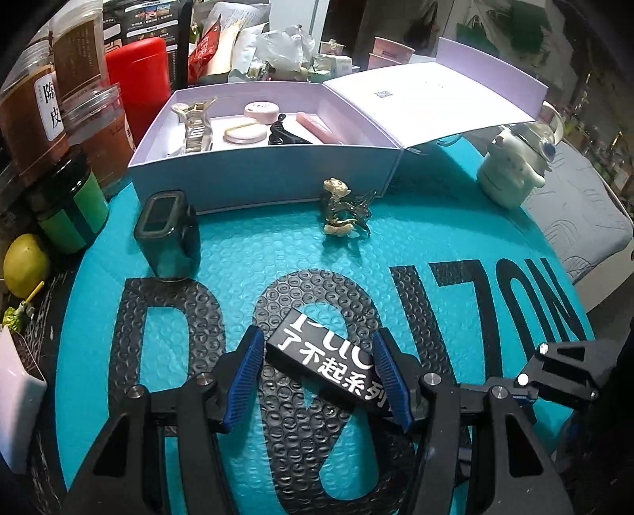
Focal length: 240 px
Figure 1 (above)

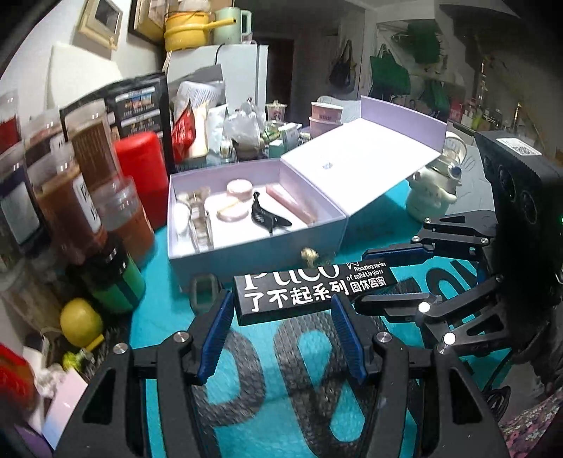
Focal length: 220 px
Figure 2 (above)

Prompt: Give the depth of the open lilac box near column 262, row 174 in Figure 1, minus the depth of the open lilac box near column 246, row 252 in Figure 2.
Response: -6.7 cm

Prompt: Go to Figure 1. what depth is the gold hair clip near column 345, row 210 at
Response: 17.1 cm

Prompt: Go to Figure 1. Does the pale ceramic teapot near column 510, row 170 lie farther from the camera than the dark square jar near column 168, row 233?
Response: yes

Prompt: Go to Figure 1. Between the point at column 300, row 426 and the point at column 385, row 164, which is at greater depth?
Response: the point at column 385, row 164

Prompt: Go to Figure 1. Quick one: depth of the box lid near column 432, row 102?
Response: 20.9 cm

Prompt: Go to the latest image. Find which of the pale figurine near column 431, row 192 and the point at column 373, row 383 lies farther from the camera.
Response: the pale figurine near column 431, row 192

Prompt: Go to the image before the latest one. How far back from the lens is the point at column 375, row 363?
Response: 11.0 cm

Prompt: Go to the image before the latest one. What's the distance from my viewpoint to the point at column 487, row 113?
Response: 18.6 cm

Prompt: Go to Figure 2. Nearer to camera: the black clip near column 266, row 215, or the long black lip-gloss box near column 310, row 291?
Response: the long black lip-gloss box

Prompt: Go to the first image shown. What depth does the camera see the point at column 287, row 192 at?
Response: 19.4 cm

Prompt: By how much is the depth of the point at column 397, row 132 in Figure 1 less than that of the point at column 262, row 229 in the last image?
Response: 13.5 cm

